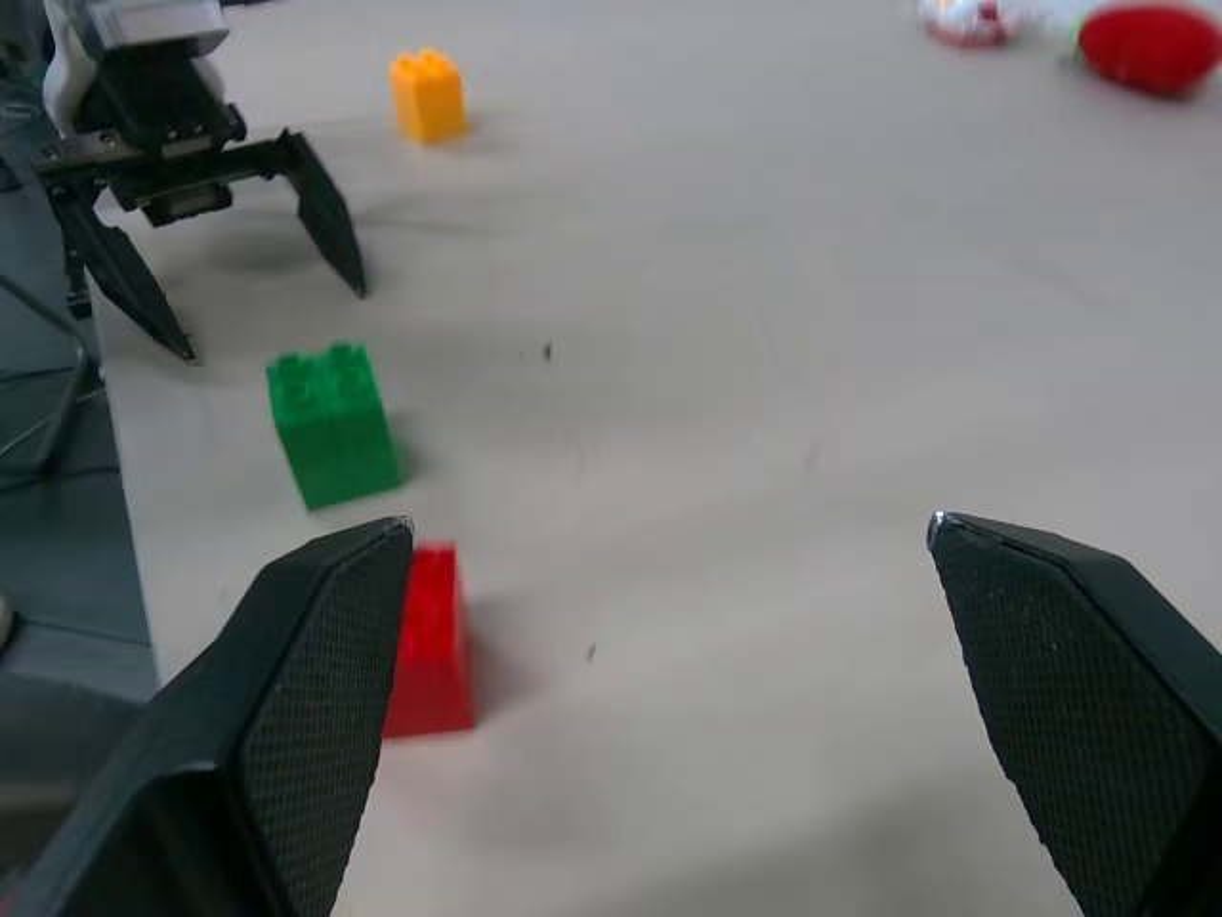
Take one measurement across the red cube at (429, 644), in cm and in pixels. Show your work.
Actual size: about 4.5 cm
Edge pixels: (429, 545), (429, 732)
Size in pixels = 732 - 545 = 187 px
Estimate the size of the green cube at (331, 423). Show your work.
Actual size: about 4.5 cm
Edge pixels: (312, 357), (353, 498)
Size in pixels = sqrt((353 - 312)^2 + (498 - 357)^2) = 147 px
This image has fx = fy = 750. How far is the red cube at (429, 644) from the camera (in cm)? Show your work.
Depth = focal length * actual size / size in pixels = 750 * 4.5 / 187 = 18.0 cm
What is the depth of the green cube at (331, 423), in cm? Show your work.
Depth = focal length * actual size / size in pixels = 750 * 4.5 / 147 = 23.0 cm
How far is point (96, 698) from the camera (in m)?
0.438
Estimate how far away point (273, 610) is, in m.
0.068
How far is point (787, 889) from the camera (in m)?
0.134
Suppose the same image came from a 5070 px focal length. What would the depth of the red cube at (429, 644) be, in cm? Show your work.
Depth = focal length * actual size / size in pixels = 5070 * 4.5 / 187 = 122.0 cm
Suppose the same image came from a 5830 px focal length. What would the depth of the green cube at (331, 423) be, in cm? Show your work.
Depth = focal length * actual size / size in pixels = 5830 * 4.5 / 147 = 178.5 cm
